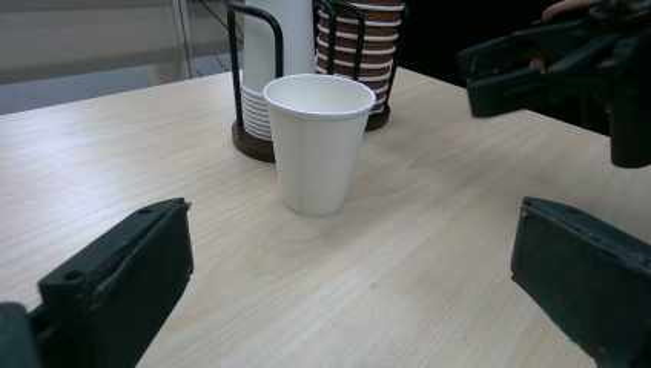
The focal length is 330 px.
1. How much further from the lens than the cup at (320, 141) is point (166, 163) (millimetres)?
about 87 mm
